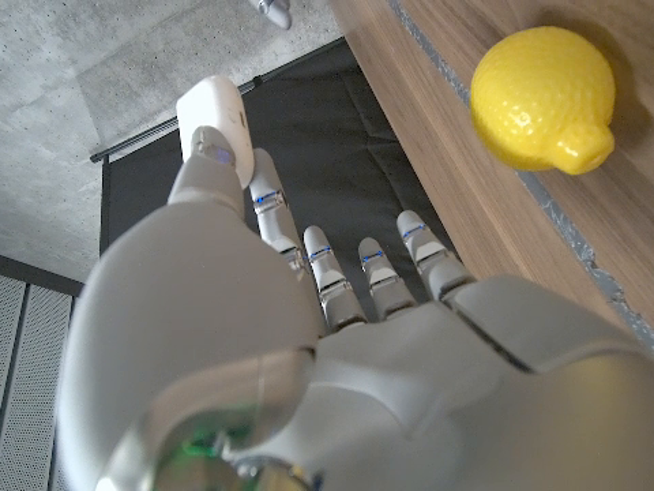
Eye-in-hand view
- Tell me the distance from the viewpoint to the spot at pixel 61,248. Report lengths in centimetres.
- 120.7 cm.
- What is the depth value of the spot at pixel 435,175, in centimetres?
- 47.5 cm.
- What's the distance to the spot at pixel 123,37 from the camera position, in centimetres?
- 74.4 cm.
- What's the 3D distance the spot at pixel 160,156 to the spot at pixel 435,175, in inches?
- 30.1 in.
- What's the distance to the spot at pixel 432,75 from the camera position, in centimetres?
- 35.7 cm.
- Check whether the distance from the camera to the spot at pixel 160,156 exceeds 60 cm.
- Yep.
